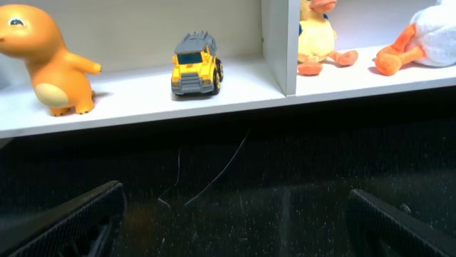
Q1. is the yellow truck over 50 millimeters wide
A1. Yes.

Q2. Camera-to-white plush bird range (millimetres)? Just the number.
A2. 284

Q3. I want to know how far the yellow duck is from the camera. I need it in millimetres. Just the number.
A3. 331

